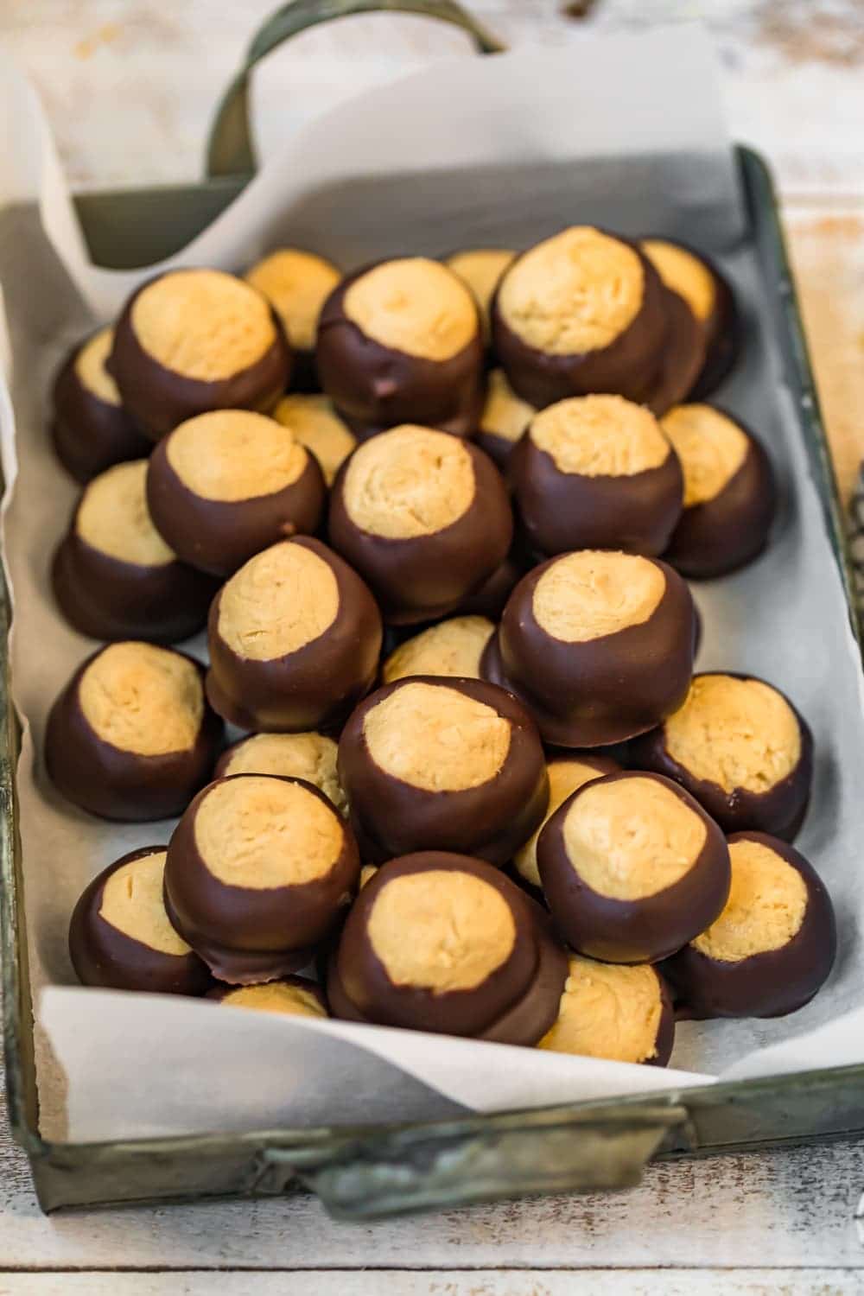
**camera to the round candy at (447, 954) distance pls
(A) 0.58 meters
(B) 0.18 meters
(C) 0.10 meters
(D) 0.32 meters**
D

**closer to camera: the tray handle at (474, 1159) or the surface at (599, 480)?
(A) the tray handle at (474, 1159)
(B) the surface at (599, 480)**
A

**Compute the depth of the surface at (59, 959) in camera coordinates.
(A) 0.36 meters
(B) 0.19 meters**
A

